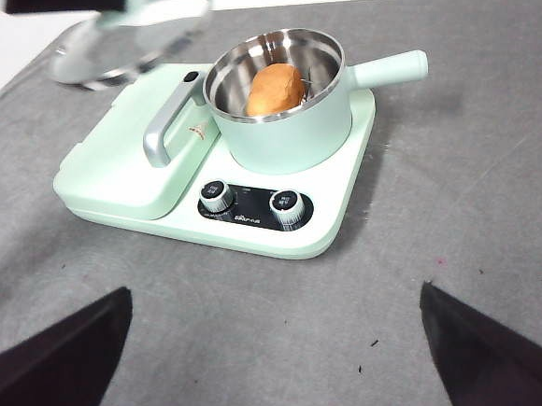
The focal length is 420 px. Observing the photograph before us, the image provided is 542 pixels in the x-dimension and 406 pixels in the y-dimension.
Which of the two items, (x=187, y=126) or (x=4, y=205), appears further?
(x=4, y=205)

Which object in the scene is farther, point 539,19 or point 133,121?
point 539,19

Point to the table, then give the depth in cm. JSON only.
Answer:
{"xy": [492, 210], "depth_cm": 43.8}

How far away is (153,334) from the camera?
45.0 centimetres

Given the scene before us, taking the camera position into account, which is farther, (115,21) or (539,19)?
(539,19)

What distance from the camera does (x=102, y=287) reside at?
20.00 inches

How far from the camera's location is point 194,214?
466mm

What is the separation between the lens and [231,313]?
1.448 ft

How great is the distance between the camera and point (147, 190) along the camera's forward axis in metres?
0.464

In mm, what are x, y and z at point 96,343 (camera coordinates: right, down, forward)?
(-42, 34, 103)

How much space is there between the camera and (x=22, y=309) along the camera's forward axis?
0.518 meters

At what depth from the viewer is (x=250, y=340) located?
41.7 cm

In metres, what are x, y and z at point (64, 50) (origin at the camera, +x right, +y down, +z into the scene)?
(-0.199, -0.147, 0.409)

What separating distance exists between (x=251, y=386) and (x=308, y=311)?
0.088 meters

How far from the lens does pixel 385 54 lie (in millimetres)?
653

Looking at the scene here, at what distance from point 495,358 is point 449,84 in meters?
0.562

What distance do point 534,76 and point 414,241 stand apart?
0.986 ft

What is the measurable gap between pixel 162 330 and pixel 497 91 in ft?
1.655
